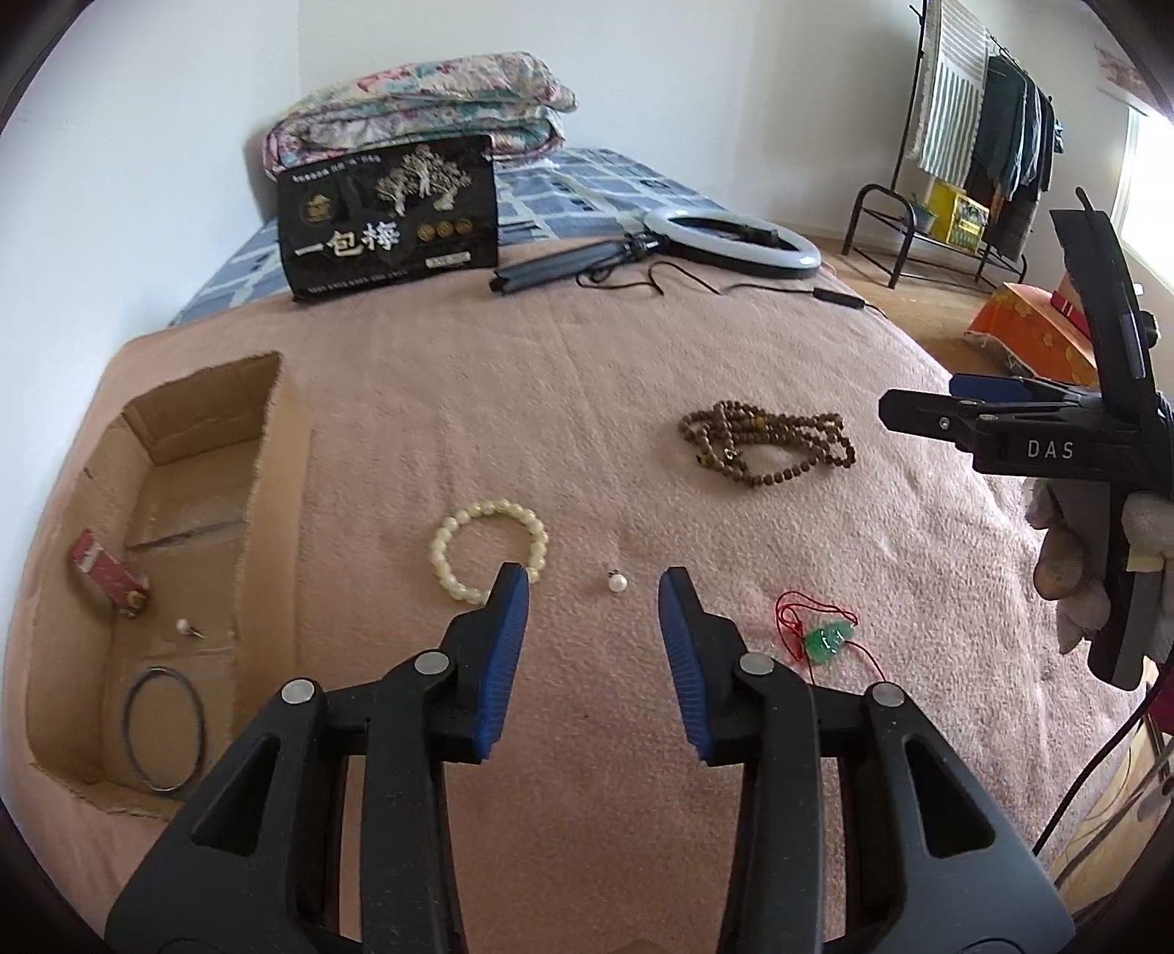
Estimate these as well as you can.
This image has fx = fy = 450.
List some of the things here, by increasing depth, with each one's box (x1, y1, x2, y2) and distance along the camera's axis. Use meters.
green jade pendant: [804, 620, 854, 666], 0.183 m
pearl bracelet: [430, 498, 549, 606], 0.222 m
brown bead necklace: [679, 401, 856, 488], 0.272 m
black package: [277, 135, 498, 299], 0.373 m
white ring light: [645, 207, 822, 277], 0.480 m
floral quilt: [263, 52, 577, 178], 0.764 m

